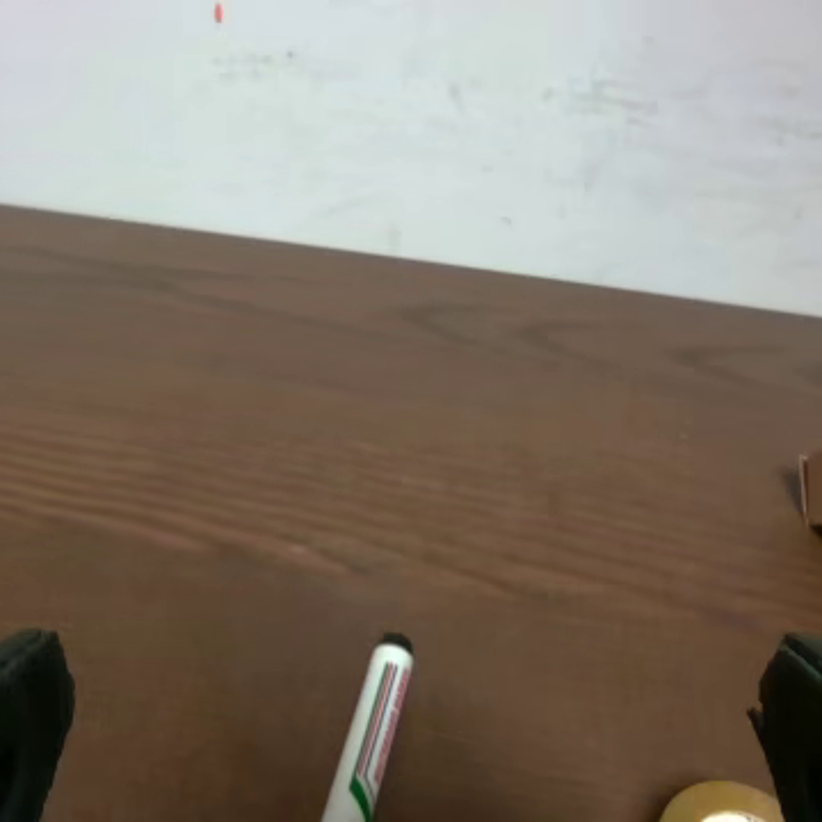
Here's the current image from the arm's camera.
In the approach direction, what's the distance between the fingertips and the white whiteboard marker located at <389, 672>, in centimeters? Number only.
13
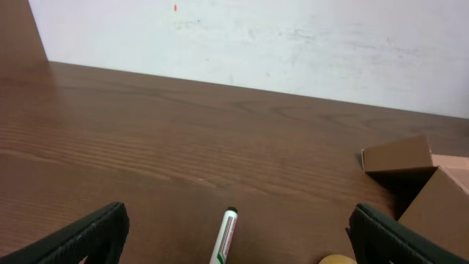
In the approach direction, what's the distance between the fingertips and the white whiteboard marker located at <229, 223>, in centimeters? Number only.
12
